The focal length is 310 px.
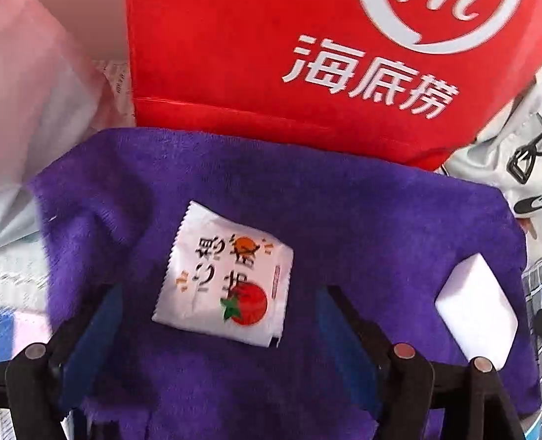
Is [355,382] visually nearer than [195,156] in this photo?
Yes

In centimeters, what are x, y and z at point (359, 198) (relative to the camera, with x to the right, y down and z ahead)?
(5.7, -1.3, 19.0)

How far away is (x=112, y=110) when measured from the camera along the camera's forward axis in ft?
0.484

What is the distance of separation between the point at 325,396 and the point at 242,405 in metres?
0.047

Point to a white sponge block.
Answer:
[477,310]

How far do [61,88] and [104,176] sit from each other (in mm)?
46

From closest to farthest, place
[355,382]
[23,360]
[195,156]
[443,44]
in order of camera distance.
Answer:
[23,360], [355,382], [443,44], [195,156]

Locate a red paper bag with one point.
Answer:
(249, 14)

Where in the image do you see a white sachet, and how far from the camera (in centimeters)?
(229, 276), 14.8 centimeters

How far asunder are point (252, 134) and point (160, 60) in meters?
0.064

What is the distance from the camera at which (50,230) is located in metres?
0.099

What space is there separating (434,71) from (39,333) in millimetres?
234

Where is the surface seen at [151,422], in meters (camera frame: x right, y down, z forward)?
(-0.051, 0.096, 0.110)

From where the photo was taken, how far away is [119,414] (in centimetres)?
9.8

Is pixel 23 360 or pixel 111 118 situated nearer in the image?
pixel 23 360

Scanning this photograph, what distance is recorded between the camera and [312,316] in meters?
0.161

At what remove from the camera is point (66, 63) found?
9.7 centimetres

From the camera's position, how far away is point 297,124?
151 mm

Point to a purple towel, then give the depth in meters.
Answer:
(274,384), 0.139 meters

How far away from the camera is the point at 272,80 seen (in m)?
0.123

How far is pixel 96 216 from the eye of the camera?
0.114 meters
